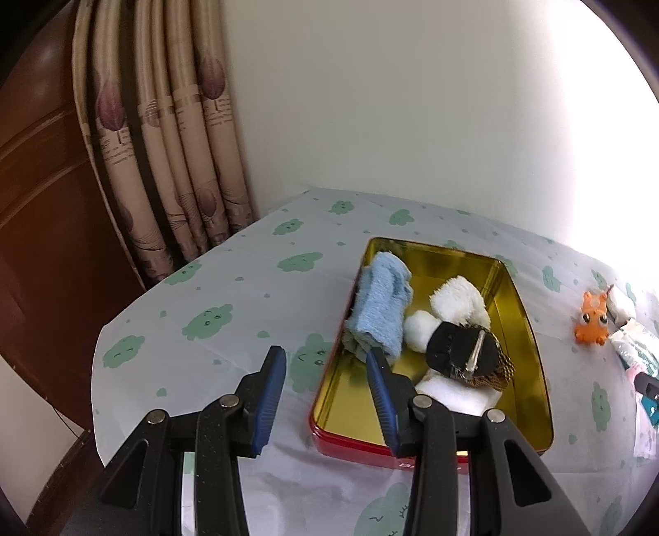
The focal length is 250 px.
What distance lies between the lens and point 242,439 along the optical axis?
0.206ft

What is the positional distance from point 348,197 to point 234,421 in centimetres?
53.8

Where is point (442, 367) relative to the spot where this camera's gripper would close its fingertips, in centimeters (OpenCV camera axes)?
(9.1, 2.8, 4.1)

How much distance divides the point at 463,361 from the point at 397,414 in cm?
12.2

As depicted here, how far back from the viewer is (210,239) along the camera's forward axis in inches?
28.46

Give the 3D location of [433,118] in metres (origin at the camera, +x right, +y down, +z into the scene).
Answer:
(0.214, -0.325, 0.384)

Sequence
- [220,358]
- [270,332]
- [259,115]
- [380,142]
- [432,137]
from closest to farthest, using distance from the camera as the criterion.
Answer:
[220,358]
[270,332]
[432,137]
[380,142]
[259,115]

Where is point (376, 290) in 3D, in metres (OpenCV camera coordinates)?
(0.045, 0.004, 0.217)

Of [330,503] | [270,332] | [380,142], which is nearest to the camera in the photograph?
[330,503]

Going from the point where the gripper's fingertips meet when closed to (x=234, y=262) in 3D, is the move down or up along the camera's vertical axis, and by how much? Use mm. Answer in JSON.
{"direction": "up", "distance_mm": 69}

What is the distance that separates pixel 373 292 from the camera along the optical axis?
0.705 ft

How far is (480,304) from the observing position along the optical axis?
21.2 centimetres

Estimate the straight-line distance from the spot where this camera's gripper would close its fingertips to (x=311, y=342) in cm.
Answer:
11.5

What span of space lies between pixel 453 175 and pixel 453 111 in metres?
0.137

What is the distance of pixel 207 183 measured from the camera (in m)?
0.624

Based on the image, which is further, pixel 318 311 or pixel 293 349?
pixel 318 311

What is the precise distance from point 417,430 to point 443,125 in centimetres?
51.7

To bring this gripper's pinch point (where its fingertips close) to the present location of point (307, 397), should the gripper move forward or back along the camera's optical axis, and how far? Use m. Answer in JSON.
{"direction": "forward", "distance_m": 0.064}

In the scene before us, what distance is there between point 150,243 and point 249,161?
0.377 metres

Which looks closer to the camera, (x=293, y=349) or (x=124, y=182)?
(x=293, y=349)

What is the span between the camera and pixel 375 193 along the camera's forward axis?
1.813ft

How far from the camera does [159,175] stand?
0.494 m

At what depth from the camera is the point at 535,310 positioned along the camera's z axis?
252 millimetres

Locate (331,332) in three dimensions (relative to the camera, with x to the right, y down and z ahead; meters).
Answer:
(0.007, 0.048, 0.251)

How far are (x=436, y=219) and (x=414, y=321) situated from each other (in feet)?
1.007

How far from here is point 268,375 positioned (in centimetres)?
9.1

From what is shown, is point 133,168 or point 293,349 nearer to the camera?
point 293,349
